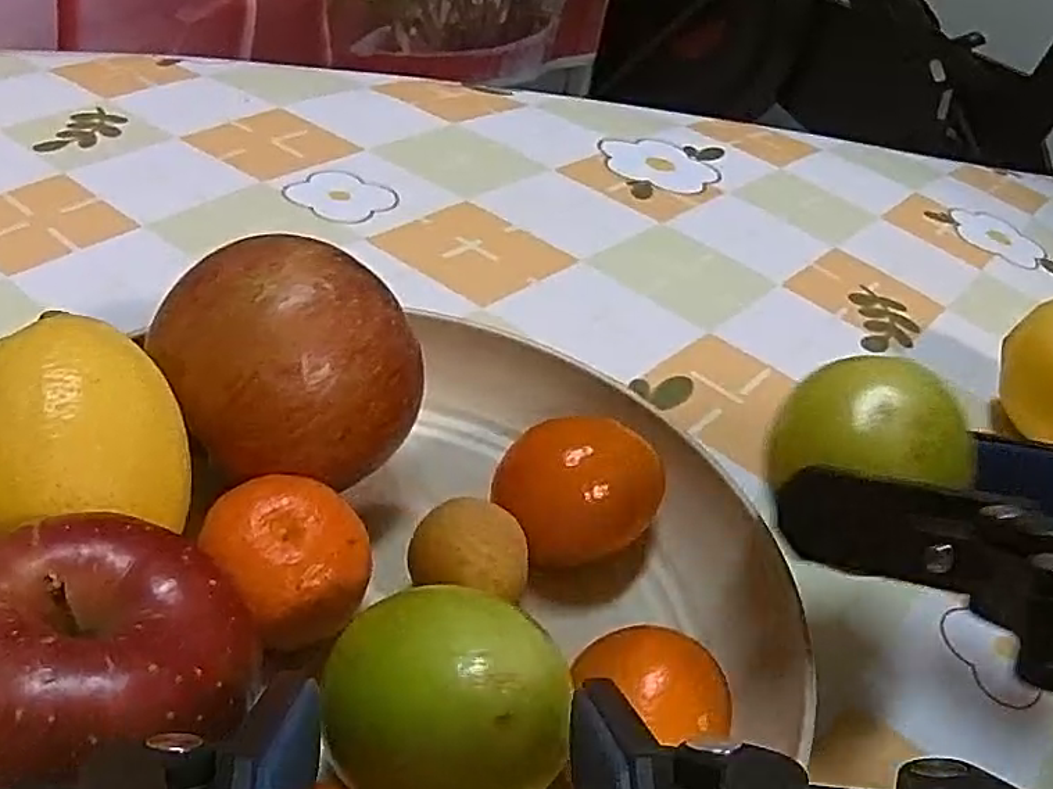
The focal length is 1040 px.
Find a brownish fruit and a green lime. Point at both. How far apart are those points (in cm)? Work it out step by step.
Brownish fruit: at (292, 365), depth ~ 21.9 cm
Green lime: at (862, 415), depth ~ 19.8 cm
Offset across the image ~ 11.8 cm
Depth offset = 21.9 - 19.8 = 2.1 cm
Distance = sqrt(offset across the image**2 + depth offset**2) = sqrt(11.8**2 + 2.1**2) = 12.0 cm
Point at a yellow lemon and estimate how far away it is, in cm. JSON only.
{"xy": [60, 415], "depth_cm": 19.3}
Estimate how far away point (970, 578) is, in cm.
16.5
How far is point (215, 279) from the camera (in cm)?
22.7
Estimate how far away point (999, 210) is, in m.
0.487
